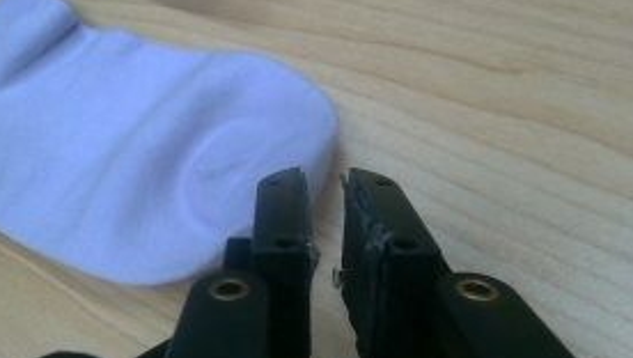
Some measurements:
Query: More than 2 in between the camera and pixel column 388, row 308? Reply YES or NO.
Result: YES
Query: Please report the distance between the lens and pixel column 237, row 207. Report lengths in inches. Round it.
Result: That's 5 in.
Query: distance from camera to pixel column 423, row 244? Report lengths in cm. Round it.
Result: 8 cm.
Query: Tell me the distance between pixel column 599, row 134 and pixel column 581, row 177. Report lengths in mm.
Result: 15 mm or so.
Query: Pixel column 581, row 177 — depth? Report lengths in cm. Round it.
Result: 14 cm, roughly.
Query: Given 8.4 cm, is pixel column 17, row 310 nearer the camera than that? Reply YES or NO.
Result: NO
